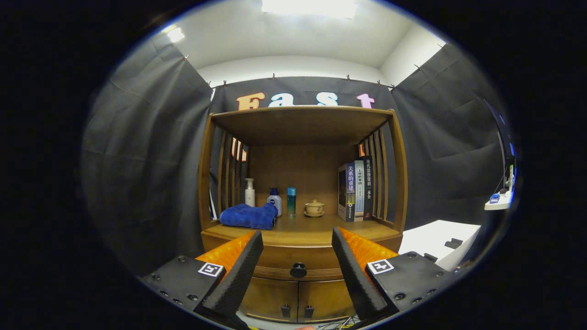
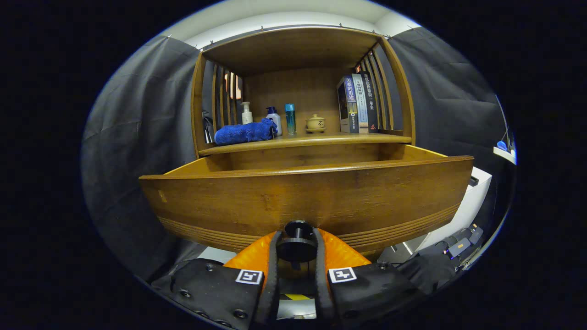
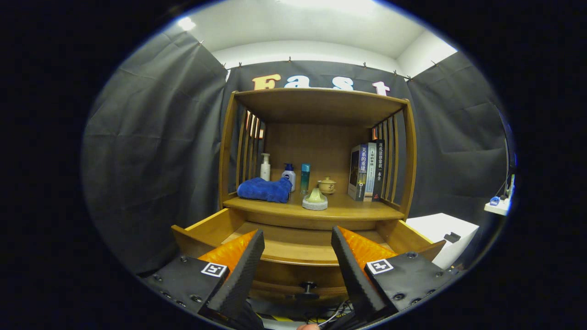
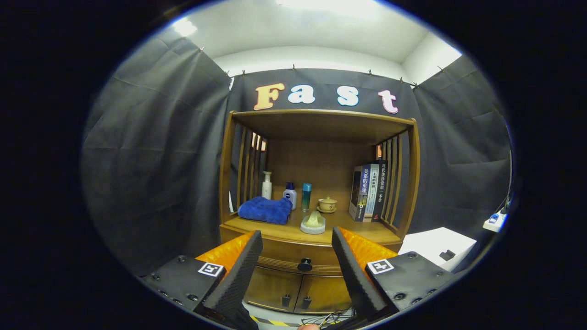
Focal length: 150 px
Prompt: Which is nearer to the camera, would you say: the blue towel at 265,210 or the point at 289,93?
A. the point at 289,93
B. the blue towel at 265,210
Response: B. the blue towel at 265,210

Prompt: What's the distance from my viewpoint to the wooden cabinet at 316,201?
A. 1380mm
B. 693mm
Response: B. 693mm

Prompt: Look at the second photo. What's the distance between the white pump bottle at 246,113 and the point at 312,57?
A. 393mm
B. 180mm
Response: A. 393mm

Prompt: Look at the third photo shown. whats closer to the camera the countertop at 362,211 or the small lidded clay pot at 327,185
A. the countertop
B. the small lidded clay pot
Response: A. the countertop

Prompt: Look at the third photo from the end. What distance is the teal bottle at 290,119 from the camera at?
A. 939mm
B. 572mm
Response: B. 572mm

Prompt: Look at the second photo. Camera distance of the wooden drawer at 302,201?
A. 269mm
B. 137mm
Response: B. 137mm

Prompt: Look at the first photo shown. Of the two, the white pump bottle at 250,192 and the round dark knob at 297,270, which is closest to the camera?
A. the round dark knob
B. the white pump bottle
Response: A. the round dark knob

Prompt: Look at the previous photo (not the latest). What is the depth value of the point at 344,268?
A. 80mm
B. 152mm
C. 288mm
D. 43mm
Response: A. 80mm

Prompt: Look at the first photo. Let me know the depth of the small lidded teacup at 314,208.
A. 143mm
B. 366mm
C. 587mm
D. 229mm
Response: C. 587mm

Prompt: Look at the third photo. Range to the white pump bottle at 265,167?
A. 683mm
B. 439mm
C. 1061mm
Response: A. 683mm

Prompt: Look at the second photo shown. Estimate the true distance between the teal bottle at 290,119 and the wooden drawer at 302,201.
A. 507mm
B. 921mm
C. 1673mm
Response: A. 507mm

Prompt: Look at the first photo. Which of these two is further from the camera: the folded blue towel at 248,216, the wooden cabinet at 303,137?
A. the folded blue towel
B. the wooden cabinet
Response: B. the wooden cabinet

